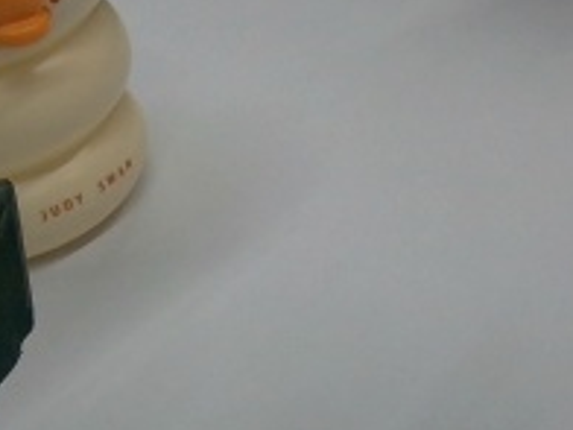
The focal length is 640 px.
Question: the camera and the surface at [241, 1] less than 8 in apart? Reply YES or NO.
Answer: NO

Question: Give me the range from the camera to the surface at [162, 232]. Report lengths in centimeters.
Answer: 21.5 cm

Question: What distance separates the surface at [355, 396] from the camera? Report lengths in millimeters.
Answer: 162 mm

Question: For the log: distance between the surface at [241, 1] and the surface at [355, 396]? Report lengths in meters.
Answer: 0.277 m

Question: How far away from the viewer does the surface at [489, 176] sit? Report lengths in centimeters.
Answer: 23.6 cm

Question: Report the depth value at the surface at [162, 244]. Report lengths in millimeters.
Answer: 210 mm

